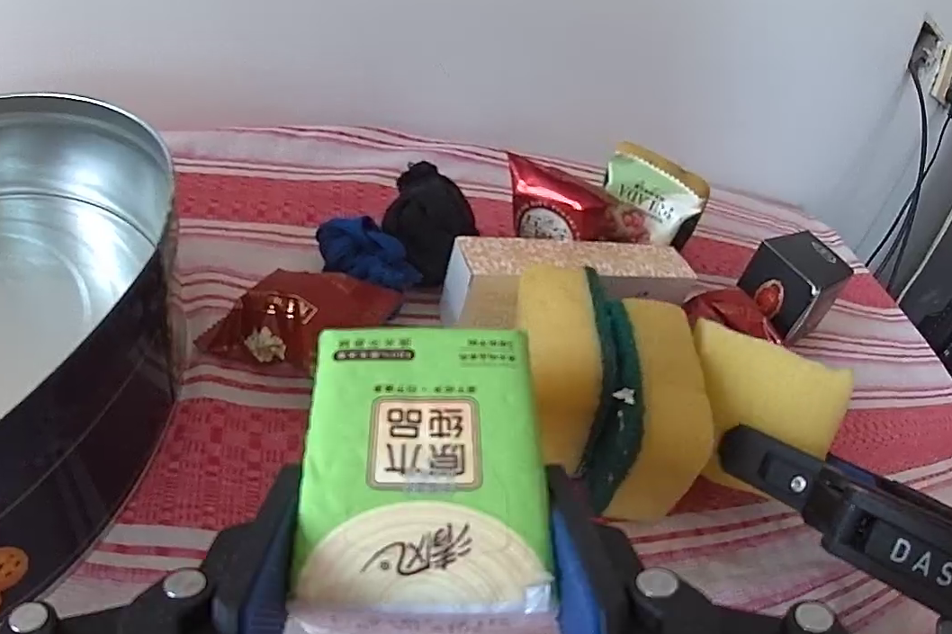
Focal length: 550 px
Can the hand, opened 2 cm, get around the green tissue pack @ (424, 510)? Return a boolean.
False
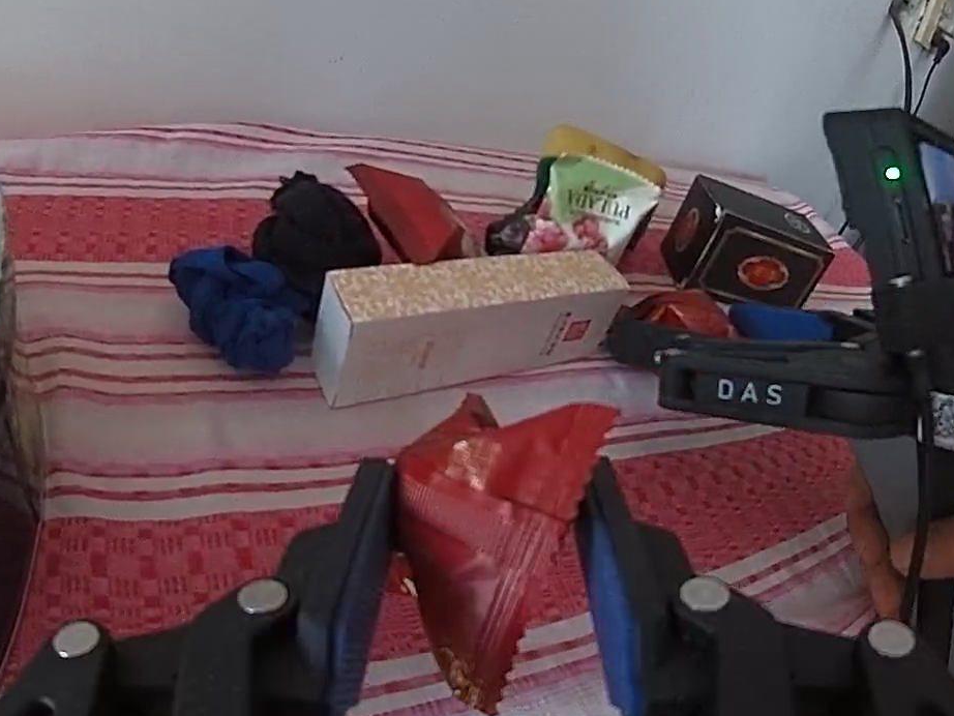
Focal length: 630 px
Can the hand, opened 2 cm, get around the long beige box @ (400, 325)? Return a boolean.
False
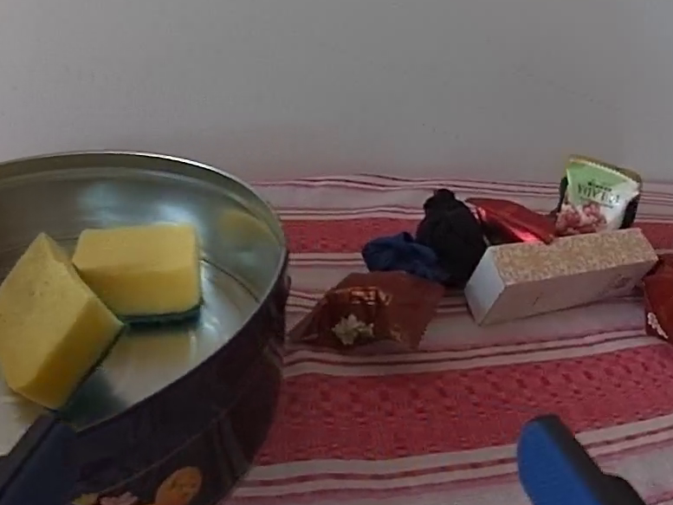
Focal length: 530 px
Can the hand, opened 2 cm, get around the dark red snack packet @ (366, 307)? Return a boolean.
False
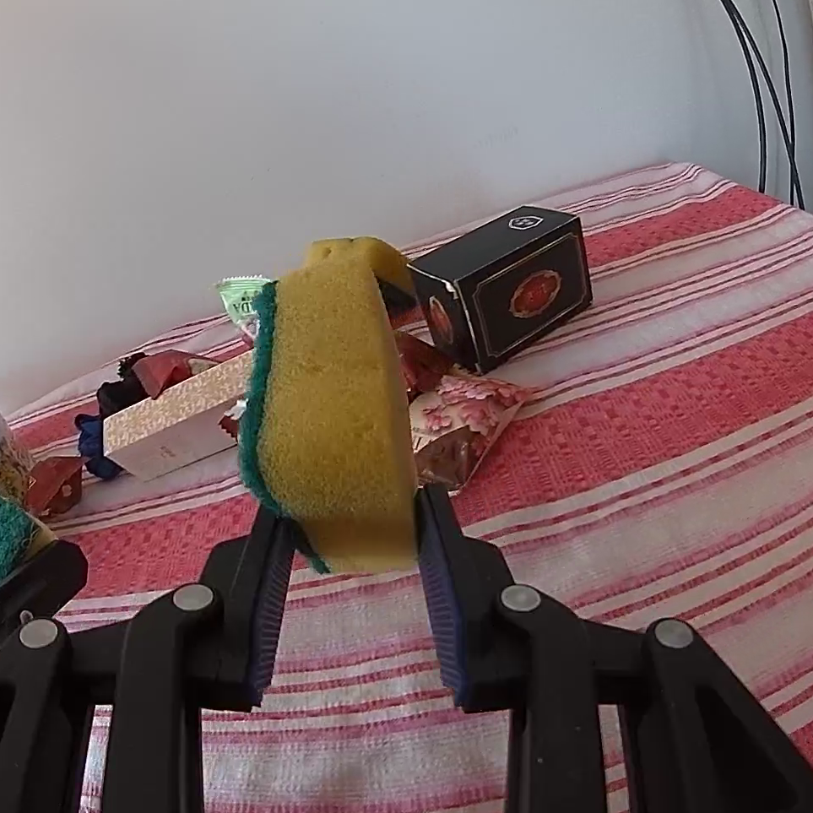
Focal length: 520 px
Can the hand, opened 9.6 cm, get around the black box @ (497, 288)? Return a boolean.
True
